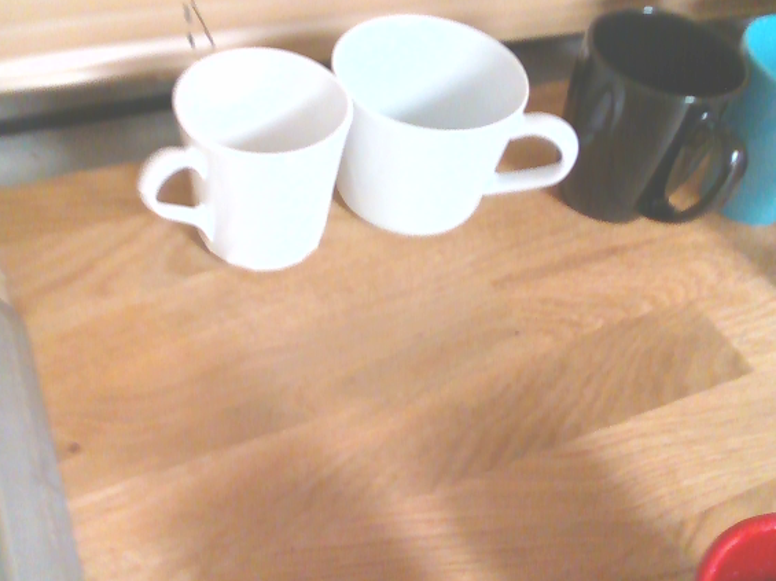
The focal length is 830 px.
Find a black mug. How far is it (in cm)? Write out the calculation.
Location: (655, 76)
Endpoints: (652, 219), (655, 9)
Span in the image = sqrt((655 - 652)^2 + (219 - 9)^2) = 210 px
True span ≈ 11.4 cm
Depth = focal length * true span / span in the image = 830 * 11.4 / 210 = 45.1 cm
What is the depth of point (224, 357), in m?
0.380
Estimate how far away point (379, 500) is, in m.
0.342
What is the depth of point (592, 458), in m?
0.368
